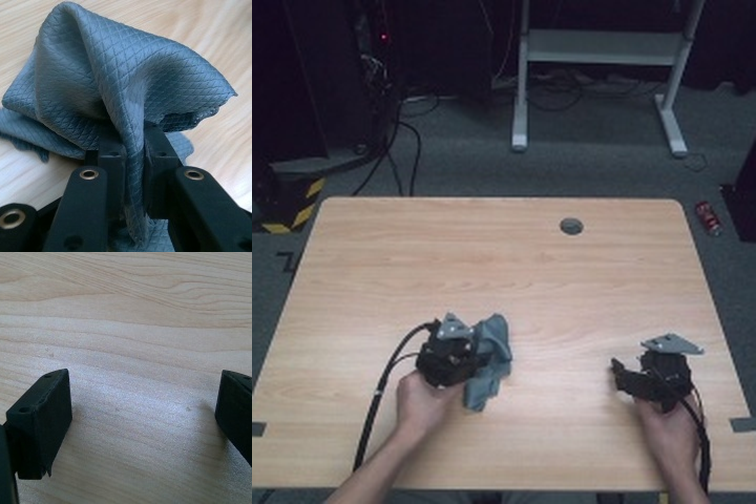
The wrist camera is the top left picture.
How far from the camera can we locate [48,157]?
0.382ft

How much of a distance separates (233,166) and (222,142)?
1.6cm

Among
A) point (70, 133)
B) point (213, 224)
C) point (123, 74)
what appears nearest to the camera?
point (213, 224)

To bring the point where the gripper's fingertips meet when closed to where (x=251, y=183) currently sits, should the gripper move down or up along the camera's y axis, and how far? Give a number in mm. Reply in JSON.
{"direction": "down", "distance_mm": 27}

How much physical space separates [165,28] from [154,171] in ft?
0.516

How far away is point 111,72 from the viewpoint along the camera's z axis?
0.075m

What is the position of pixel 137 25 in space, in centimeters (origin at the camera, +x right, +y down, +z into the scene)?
(0.9, -8.4, 19.1)

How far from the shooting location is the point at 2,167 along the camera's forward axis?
112mm

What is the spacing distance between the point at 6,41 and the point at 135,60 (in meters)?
0.119

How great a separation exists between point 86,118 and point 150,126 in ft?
0.091

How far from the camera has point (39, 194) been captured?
0.363 feet

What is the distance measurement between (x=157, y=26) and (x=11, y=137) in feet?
0.490

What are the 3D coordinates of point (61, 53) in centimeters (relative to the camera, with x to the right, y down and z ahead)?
(-2.4, -2.7, 8.2)

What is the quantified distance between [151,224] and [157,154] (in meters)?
0.035

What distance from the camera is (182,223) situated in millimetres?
68

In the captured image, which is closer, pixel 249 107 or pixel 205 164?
pixel 205 164

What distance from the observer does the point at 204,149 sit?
0.484 ft

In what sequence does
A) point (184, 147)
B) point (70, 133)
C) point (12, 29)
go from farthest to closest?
point (12, 29) → point (184, 147) → point (70, 133)

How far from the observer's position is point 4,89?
133 mm

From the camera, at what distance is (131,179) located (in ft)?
0.275

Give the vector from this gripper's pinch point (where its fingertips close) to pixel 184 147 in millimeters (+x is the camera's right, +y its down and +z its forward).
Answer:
(33, 4, 17)

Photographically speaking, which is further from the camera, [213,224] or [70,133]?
[70,133]

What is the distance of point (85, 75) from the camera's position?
8.3 centimetres

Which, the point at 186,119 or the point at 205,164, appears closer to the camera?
the point at 186,119

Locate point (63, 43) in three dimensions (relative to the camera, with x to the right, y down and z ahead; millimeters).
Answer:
(-23, -30, 82)

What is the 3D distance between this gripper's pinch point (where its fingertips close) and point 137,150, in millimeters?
31

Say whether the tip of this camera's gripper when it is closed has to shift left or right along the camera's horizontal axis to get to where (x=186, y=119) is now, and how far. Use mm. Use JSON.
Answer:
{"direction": "right", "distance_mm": 28}
